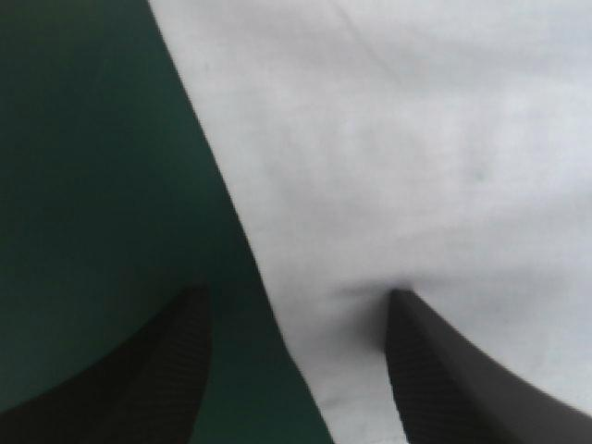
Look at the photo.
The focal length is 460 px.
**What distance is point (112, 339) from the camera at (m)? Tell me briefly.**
0.125 metres or so.

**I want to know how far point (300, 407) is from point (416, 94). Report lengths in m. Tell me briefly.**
approx 0.092 metres

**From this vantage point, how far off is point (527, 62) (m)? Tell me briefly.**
Estimated at 0.096 metres.

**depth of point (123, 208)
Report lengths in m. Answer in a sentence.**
The camera is 0.113 metres from point (123, 208).

